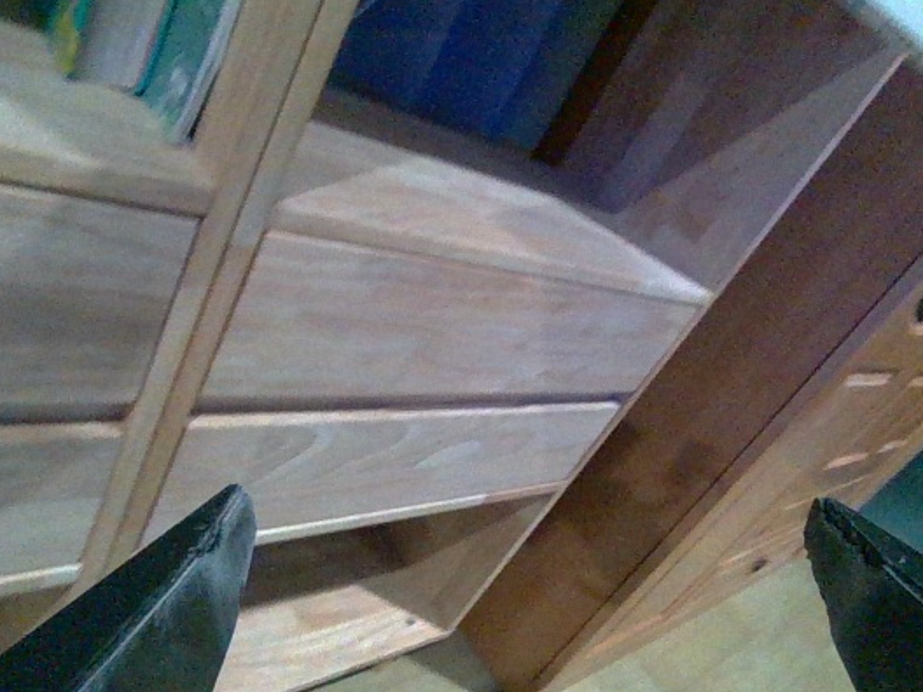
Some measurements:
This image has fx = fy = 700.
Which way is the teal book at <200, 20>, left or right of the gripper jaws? left
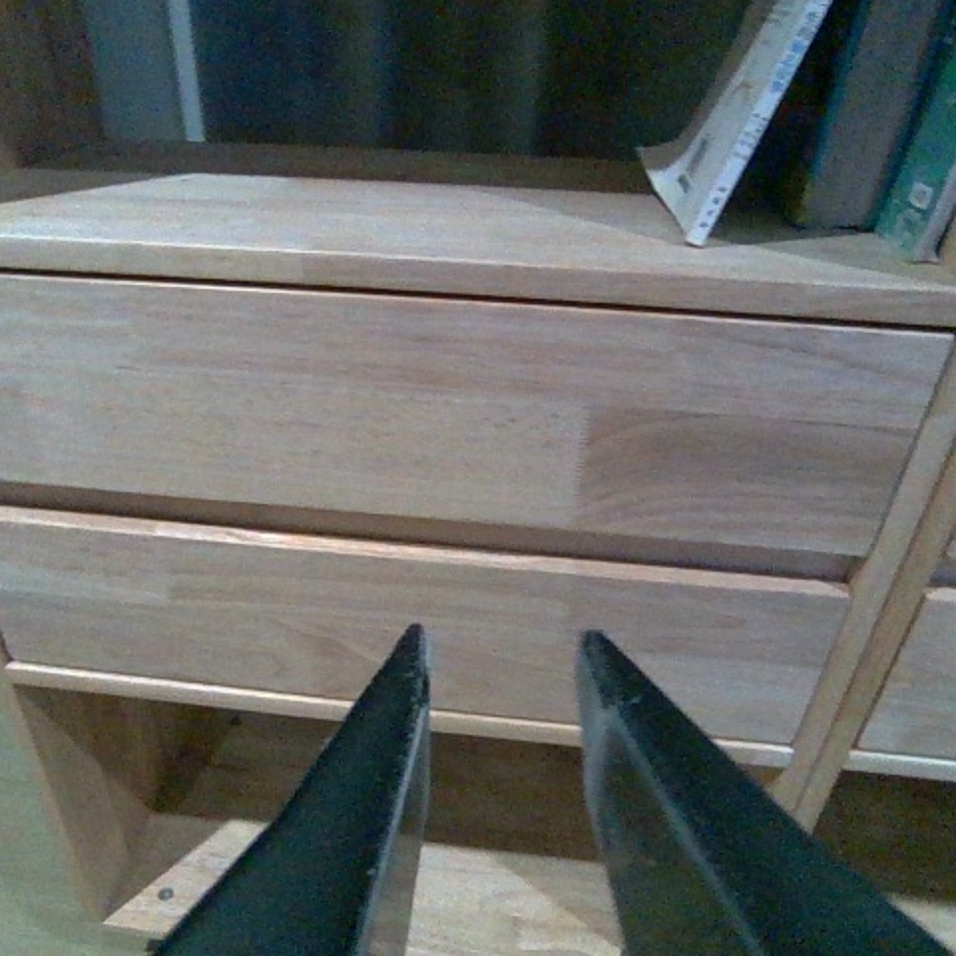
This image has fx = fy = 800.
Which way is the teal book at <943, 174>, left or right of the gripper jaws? right
